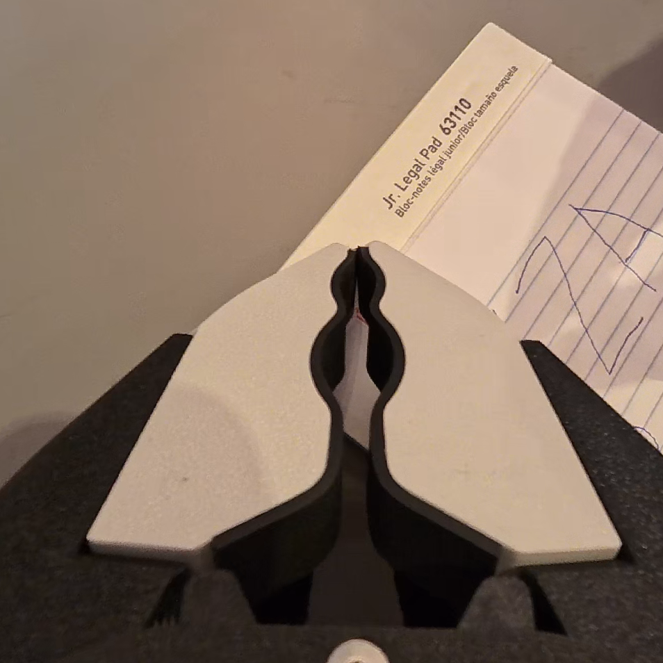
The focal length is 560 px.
**Depth to pixel 363,223, please. In centimetres, please. Tell me briefly.**
Close to 15.4 cm.

**If you measured straight from pixel 528,87 to pixel 518,433 with a ruler, what would you get in centimetres? Tell me briefly.**
The distance is about 13.1 cm.

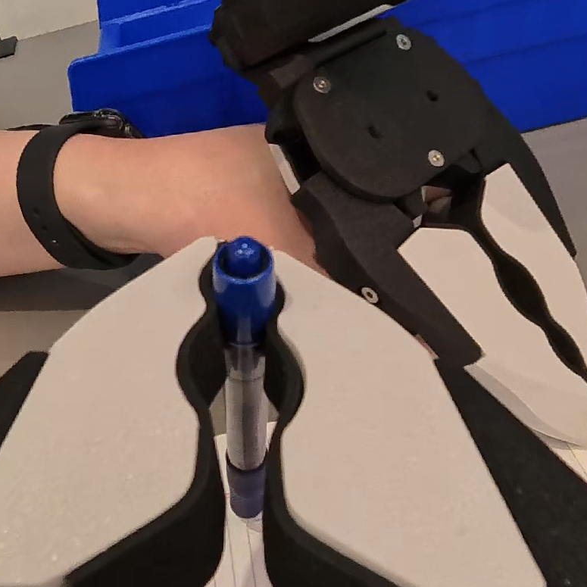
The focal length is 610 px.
**Depth to pixel 322,499, please. In centimetres, please. Tell me briefly.**
Close to 7.2 cm.

**If you measured straight from pixel 547,407 to pixel 308,232 with a ruler, what would you get in centimetres? Tell me briefly.**
The distance is about 9.3 cm.

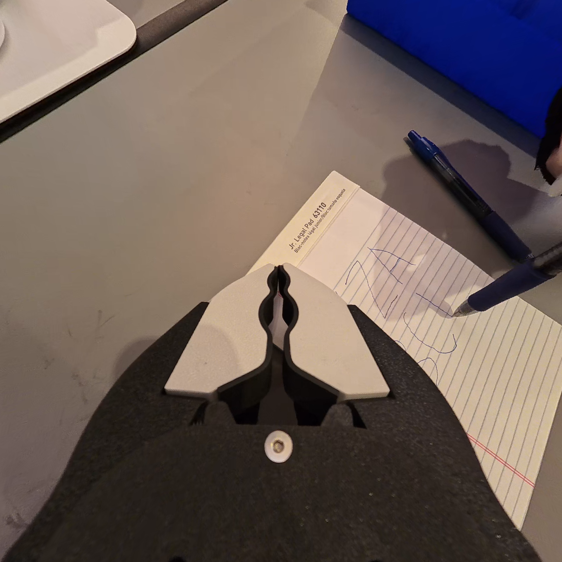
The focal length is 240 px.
**Depth to pixel 221,367, please. In centimetres, please. Tell me briefly.**
Close to 7.0 cm.

**If you measured straight from pixel 495,295 to pixel 539,371 with a ruler, what would you get in centimetres? Tell me briefly.**
The distance is about 8.2 cm.

